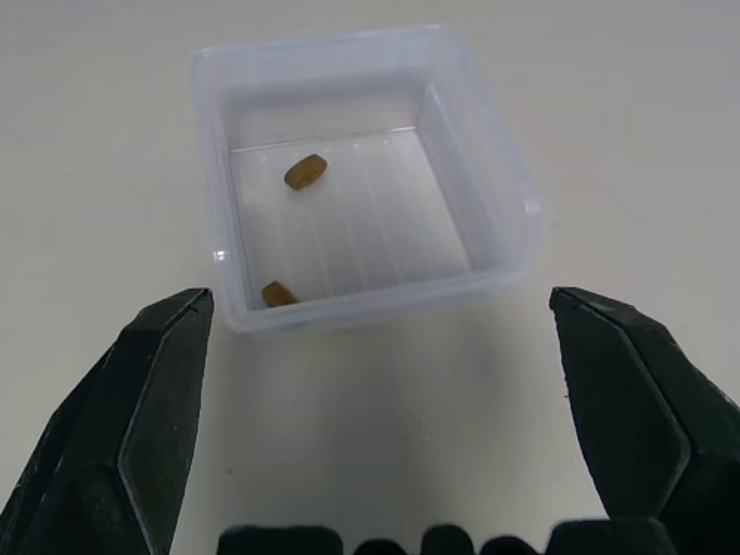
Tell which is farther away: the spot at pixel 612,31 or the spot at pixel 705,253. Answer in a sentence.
In terms of distance to the camera, between the spot at pixel 612,31 and the spot at pixel 705,253 the larger belongs to the spot at pixel 612,31.
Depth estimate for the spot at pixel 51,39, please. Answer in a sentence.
The z-distance from the camera to the spot at pixel 51,39 is 26.7cm.
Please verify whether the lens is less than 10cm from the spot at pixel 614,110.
No
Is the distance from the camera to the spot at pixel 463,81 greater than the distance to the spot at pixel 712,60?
No
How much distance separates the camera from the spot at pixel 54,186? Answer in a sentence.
Along the camera's viewing axis, the spot at pixel 54,186 is 21.6cm out.
